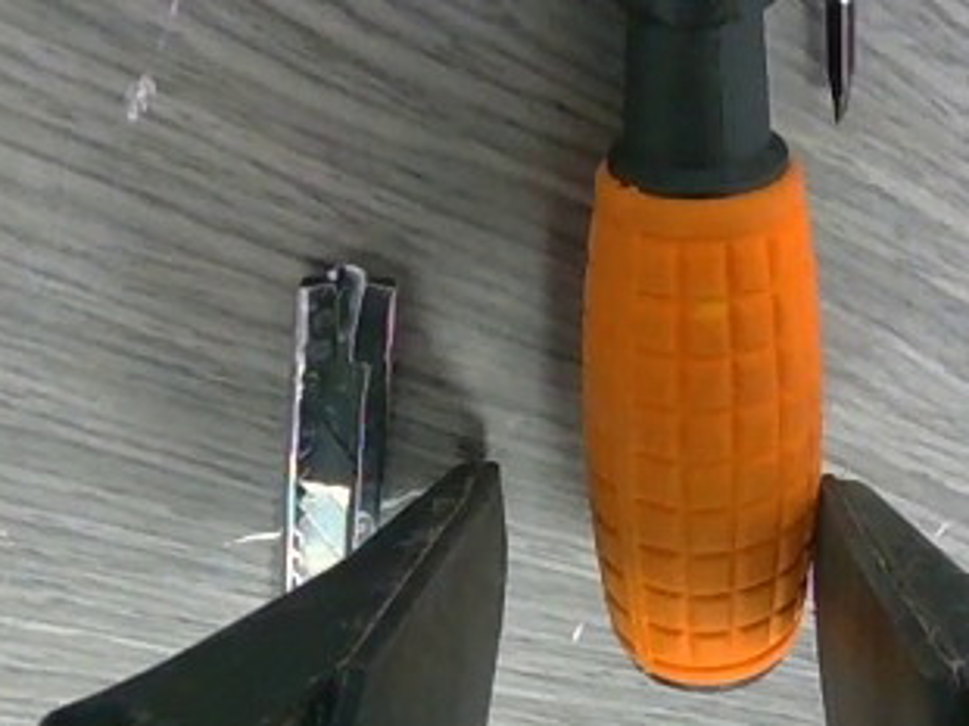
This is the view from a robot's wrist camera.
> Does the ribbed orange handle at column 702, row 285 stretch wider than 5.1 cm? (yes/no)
No
